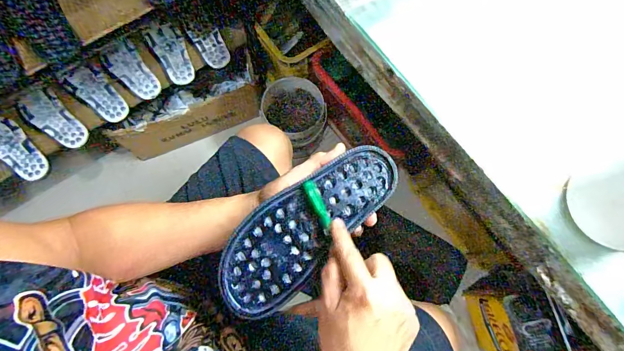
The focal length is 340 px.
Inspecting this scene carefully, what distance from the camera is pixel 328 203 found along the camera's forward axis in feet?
1.36

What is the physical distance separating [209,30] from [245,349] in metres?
0.80

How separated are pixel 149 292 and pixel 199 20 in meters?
0.75

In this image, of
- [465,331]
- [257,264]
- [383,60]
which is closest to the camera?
[257,264]

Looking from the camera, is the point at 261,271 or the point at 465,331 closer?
the point at 261,271

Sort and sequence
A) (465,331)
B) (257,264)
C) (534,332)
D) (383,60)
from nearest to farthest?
(257,264) → (383,60) → (534,332) → (465,331)

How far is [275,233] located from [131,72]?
2.423 feet

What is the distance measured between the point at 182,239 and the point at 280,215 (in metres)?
0.13

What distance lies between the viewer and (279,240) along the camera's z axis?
1.321 ft

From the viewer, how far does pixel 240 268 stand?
1.282 ft

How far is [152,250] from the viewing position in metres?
0.42

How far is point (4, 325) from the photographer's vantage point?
23.6cm

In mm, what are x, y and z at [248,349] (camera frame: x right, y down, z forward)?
(-89, 245, 481)

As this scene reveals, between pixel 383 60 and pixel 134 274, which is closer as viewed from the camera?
pixel 134 274

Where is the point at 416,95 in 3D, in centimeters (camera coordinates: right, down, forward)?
(14.3, -10.9, 47.1)

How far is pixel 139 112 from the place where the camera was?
1.09 meters

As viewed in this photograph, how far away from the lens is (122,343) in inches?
13.72

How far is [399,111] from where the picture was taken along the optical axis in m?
0.52

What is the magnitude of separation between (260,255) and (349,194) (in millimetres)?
129

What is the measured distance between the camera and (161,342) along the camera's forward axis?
1.157 ft

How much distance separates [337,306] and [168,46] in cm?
88.2

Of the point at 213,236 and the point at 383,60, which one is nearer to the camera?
the point at 213,236

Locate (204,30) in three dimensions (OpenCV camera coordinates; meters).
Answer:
(-0.292, -0.396, 0.932)
